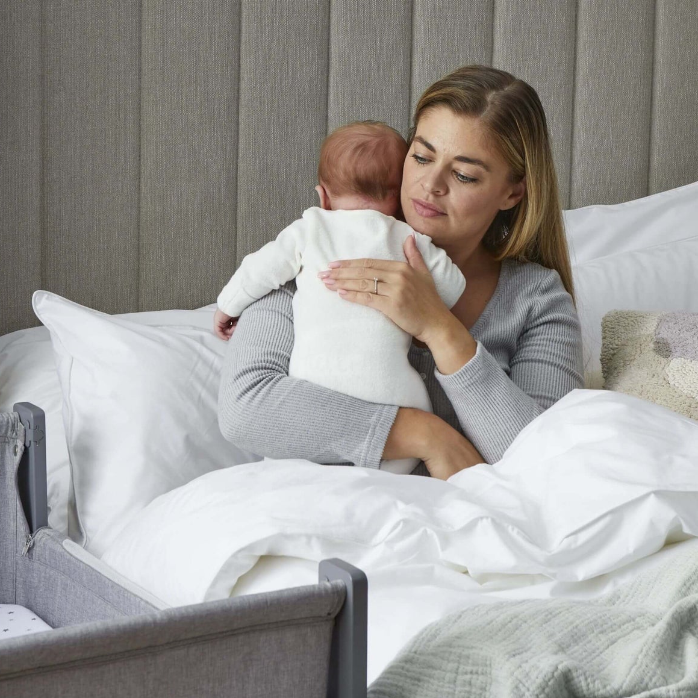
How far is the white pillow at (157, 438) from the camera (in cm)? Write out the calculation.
Endpoints: (50, 292), (98, 553)
True size ≈ 33.3 cm
Size in the image = √((98 − 50)² + (553 − 292)²) = 265 px
Focal length ≈ 3260 px
Depth = focal length × true size / size in the image = 3260 × 33.3 / 265 = 409.7 cm
